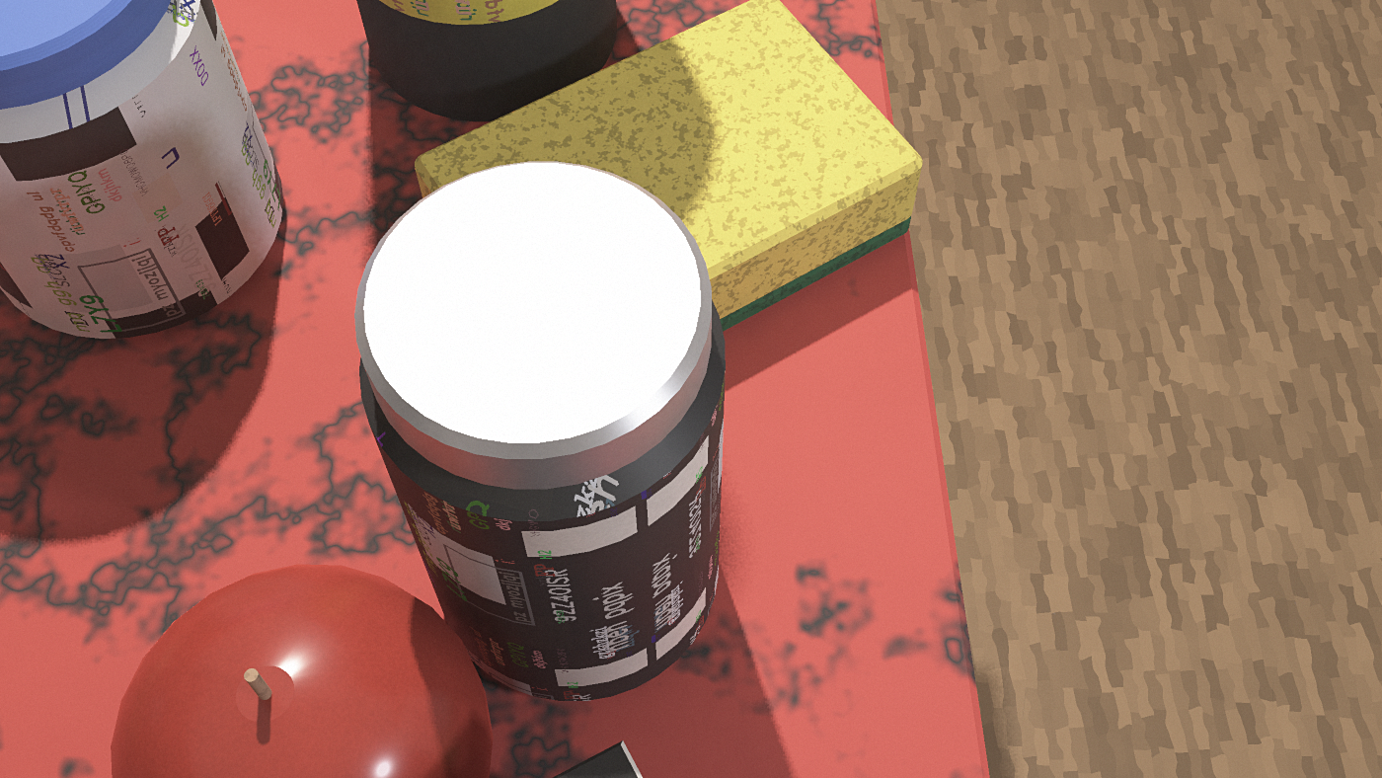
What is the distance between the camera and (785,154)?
1.275ft

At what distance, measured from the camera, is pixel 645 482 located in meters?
0.259

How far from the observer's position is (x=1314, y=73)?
152.4 cm

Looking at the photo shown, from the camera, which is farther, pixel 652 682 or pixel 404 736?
pixel 652 682

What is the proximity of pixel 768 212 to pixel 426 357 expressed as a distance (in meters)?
0.150

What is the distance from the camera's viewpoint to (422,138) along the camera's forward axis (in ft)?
1.415

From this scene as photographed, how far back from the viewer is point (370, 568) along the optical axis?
36.3 centimetres

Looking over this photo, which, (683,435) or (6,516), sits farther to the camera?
(6,516)

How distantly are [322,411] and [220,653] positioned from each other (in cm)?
11.4

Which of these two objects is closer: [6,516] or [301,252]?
[6,516]

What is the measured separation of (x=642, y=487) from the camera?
0.259m

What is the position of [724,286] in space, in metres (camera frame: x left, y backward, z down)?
(-0.008, -0.378, -0.026)

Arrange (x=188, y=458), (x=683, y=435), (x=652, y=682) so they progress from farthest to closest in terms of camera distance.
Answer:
1. (x=188, y=458)
2. (x=652, y=682)
3. (x=683, y=435)

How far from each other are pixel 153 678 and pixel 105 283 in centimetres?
12.6

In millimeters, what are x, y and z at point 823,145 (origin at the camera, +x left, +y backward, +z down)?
(-35, -390, -64)

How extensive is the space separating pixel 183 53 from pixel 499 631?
15.0 cm

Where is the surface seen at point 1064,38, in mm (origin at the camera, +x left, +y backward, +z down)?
(-391, -1549, -366)

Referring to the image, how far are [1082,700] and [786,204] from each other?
0.910 metres

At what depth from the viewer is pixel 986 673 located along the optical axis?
3.941ft

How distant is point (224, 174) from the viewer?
0.370 meters

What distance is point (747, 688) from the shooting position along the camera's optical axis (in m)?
0.348

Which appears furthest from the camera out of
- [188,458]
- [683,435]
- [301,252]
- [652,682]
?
[301,252]

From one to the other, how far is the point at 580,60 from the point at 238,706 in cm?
22.6
